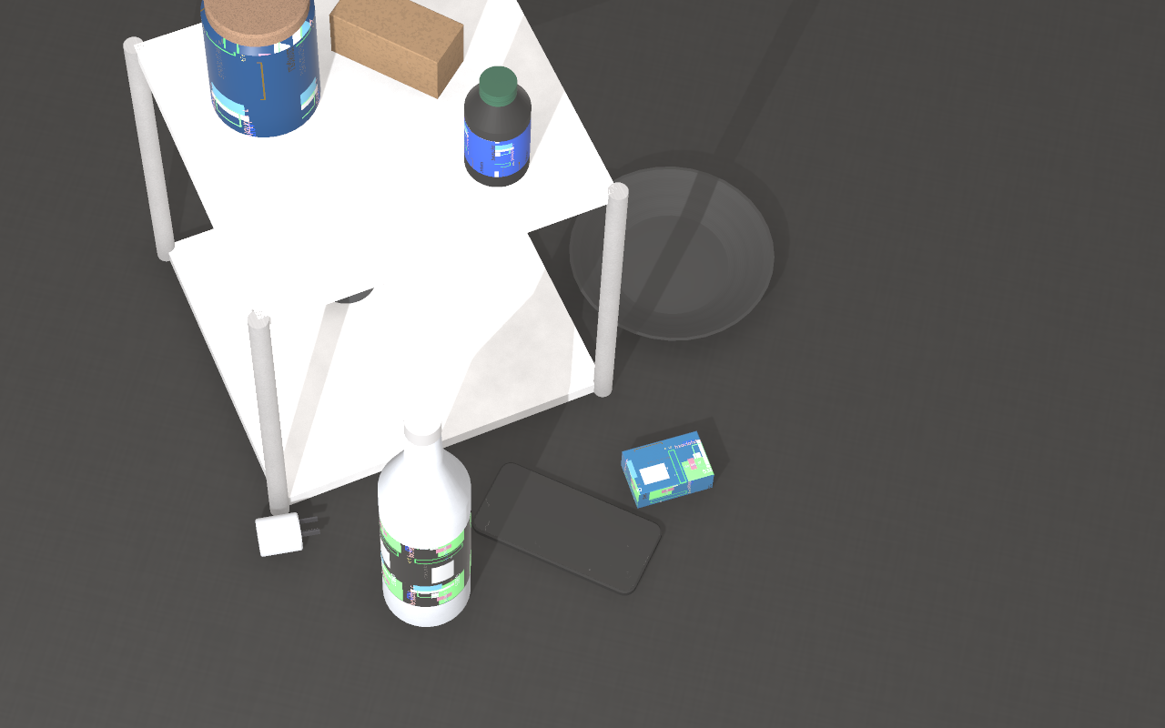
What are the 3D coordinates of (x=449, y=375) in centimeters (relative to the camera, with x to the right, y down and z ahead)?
(-11.9, 1.0, 273.2)

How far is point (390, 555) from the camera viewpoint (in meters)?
2.53

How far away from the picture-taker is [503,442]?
8.908 feet

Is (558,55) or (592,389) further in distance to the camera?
(558,55)

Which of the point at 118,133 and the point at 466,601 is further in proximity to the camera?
the point at 118,133

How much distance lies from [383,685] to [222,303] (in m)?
0.40

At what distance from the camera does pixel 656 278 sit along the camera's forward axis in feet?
9.19

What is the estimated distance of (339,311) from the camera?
2761 millimetres

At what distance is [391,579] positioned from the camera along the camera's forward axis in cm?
257.0

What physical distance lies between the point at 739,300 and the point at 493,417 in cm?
25.4

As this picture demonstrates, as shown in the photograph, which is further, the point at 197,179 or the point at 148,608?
the point at 148,608

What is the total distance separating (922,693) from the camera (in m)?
2.61

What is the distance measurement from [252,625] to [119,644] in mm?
114

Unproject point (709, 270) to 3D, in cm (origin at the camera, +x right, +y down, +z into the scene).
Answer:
(11.7, -8.6, 280.8)

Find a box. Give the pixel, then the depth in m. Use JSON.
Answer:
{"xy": [667, 469], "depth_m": 2.677}

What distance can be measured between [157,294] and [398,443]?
275mm

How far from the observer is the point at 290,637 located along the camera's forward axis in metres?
2.61

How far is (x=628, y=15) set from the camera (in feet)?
9.69
